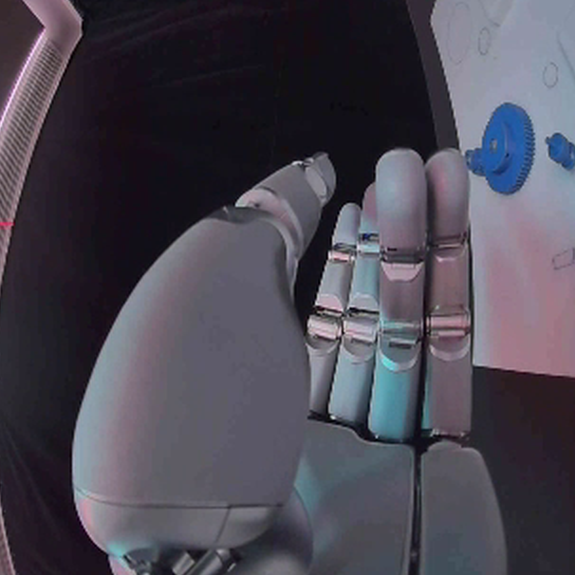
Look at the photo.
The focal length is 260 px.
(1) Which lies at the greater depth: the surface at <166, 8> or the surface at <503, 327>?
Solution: surface at <166, 8>
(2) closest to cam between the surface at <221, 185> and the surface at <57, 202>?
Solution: surface at <221, 185>
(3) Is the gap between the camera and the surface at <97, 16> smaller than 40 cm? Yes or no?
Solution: No.
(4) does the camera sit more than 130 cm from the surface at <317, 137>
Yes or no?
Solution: No.
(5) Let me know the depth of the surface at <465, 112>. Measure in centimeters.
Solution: 22.8
